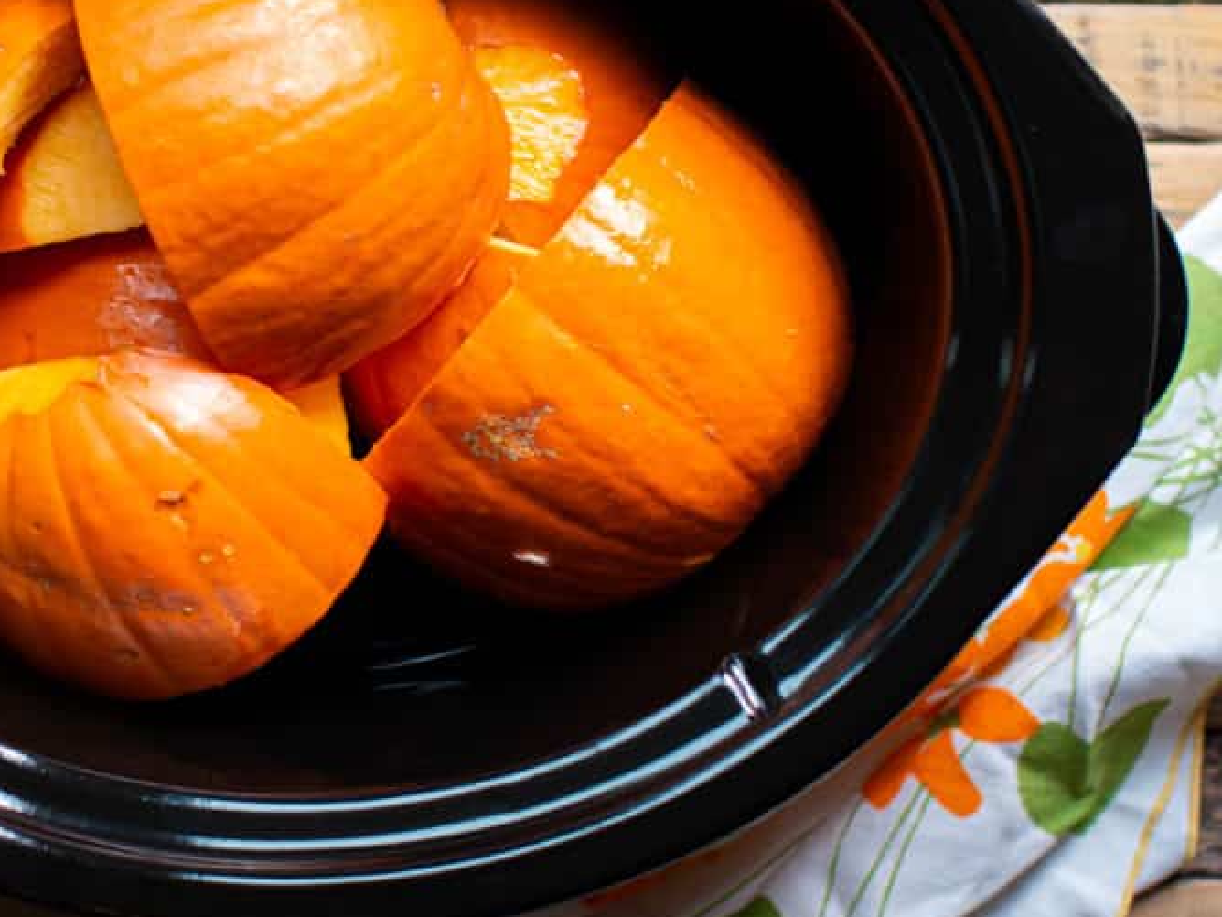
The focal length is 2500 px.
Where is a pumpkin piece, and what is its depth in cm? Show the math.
Pixel: (630, 379)
Edges: (463, 581), (793, 182)
Size in the image = sqrt((793 - 463)^2 + (581 - 182)^2) = 518 px
Real size ≈ 11.1 cm
Distance = focal length * real size / size in the image = 2500 * 11.1 / 518 = 53.6 cm
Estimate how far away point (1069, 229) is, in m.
0.504
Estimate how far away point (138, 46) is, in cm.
51.7
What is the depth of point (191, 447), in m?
0.519
